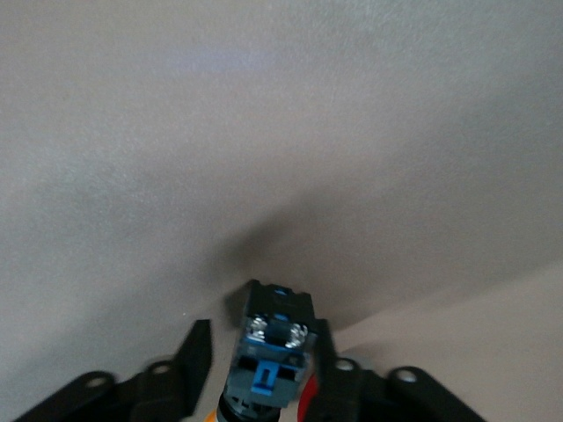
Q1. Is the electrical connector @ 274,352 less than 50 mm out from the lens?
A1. No

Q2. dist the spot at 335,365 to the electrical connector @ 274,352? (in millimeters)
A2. Looks like 26 mm.

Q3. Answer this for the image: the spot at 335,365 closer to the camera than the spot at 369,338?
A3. Yes

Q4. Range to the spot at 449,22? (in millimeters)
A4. Looks like 127 mm.

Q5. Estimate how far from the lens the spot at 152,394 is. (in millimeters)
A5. 98 mm.

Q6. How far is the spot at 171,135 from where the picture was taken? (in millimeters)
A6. That's 140 mm.

